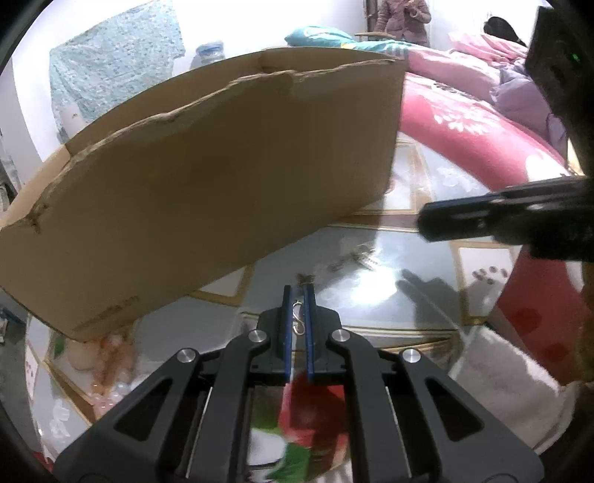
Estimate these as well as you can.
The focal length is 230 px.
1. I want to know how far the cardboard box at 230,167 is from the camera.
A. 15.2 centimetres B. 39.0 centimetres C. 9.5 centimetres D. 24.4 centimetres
C
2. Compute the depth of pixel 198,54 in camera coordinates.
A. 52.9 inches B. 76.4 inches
A
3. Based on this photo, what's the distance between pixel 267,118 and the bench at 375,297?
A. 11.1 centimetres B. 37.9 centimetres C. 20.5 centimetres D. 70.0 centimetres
A
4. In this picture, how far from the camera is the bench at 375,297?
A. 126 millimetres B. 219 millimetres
A
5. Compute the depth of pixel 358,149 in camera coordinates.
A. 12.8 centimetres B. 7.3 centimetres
A
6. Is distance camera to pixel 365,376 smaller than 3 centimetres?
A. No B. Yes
A
